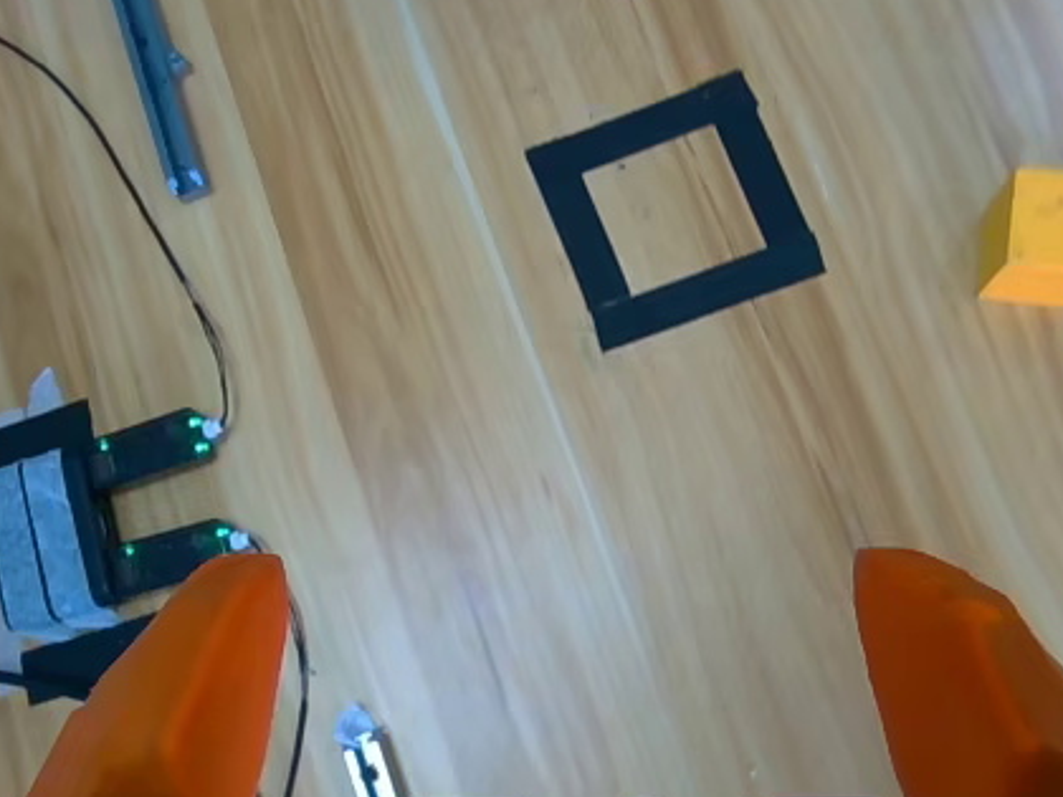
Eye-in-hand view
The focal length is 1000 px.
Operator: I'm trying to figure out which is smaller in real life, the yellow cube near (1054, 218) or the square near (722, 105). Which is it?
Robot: The yellow cube.
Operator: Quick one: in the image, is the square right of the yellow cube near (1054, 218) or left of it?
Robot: Left.
